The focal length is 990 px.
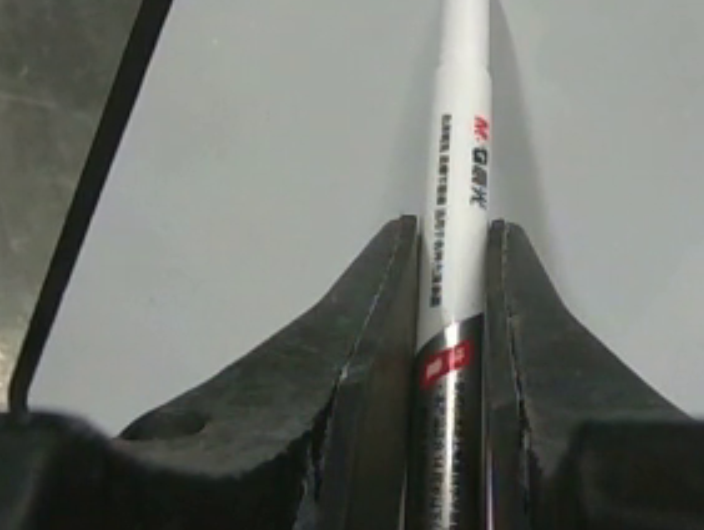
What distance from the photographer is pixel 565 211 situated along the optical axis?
0.612 ft

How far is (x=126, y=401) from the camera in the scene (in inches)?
10.46

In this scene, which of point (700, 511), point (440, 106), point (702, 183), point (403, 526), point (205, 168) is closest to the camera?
point (700, 511)

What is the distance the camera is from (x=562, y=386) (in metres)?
0.089

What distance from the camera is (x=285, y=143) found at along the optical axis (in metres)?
0.208

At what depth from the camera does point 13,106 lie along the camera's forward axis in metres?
0.348

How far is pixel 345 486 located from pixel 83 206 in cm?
17.3

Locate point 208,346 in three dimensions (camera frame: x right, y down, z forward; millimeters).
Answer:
(-33, 19, 246)

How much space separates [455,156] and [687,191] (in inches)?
2.15

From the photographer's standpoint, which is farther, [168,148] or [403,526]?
[168,148]

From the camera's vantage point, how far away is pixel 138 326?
250 millimetres

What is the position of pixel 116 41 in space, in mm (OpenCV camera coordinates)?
(-83, -80, 354)

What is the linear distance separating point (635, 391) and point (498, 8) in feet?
0.338

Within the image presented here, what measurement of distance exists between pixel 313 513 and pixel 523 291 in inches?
2.12

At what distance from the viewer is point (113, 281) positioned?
0.246 m

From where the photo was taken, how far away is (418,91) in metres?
0.189

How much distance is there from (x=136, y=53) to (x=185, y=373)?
81 millimetres

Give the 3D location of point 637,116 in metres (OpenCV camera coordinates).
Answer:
(0.051, -0.027, 0.171)

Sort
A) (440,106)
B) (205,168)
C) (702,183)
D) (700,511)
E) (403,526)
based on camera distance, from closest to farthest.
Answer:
(700,511), (403,526), (440,106), (702,183), (205,168)

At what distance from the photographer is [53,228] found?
0.339m

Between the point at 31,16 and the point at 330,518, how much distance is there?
1.048 feet

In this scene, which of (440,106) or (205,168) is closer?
(440,106)
